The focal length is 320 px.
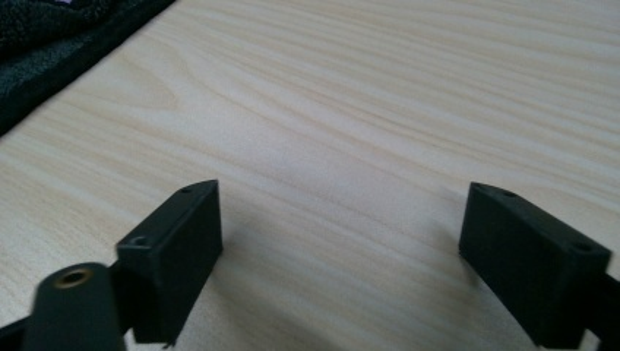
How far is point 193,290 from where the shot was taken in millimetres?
73

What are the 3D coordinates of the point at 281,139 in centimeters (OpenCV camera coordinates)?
(-1.1, -1.4, 12.4)

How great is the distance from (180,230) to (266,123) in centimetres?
7.1

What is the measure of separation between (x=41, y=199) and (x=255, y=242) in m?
0.078

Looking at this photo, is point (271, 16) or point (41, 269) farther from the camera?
point (271, 16)

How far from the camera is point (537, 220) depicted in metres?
0.067

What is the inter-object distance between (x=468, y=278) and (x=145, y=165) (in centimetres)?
11.8

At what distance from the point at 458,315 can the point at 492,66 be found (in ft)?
0.366

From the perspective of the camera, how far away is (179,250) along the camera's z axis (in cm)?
6.6

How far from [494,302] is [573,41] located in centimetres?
13.7

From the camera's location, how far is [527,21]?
0.160 m

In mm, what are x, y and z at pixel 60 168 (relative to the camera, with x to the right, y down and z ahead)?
(-93, -2, 118)

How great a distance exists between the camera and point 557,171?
11.7 centimetres

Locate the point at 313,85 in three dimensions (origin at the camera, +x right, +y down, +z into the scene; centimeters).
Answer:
(0.2, -3.9, 13.9)

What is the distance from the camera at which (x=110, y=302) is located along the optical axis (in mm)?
50

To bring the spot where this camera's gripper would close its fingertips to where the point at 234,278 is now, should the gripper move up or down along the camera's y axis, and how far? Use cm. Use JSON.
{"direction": "down", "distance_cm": 2.6}

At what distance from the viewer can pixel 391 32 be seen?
0.156 metres

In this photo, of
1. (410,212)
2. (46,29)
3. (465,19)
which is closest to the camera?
(410,212)

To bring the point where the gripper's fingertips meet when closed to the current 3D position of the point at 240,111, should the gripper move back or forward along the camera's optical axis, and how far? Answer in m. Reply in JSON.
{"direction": "forward", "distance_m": 0.019}

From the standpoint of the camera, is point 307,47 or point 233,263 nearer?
point 233,263

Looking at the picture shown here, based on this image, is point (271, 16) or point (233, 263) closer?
point (233, 263)

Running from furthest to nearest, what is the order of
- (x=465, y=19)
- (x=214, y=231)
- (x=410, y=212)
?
(x=465, y=19), (x=410, y=212), (x=214, y=231)

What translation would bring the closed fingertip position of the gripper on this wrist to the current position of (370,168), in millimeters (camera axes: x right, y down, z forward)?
(14, -9, 6)

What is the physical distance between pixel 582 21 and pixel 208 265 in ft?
0.680

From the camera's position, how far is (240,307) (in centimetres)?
9.5

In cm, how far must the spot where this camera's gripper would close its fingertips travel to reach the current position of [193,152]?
5.6

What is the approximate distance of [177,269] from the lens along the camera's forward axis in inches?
2.59
